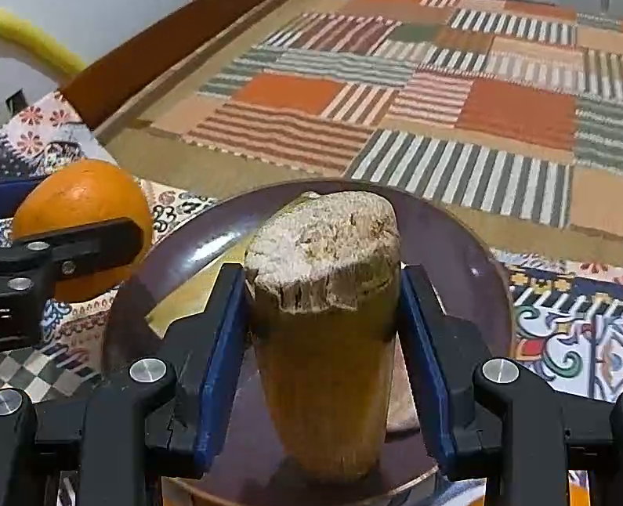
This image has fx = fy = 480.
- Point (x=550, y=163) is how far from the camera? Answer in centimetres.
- Estimated at 59.0 centimetres.
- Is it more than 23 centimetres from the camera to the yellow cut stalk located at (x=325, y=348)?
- no
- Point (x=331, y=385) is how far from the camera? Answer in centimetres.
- I'd say 11.5 centimetres.
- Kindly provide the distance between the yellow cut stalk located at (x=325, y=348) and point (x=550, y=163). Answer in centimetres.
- Roughly 59.5 centimetres in a straight line.
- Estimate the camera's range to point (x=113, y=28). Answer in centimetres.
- It's roughly 143.3 centimetres from the lens.
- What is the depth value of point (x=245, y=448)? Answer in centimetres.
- Approximately 19.2 centimetres.
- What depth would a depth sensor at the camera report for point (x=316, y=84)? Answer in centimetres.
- About 80.7 centimetres from the camera.
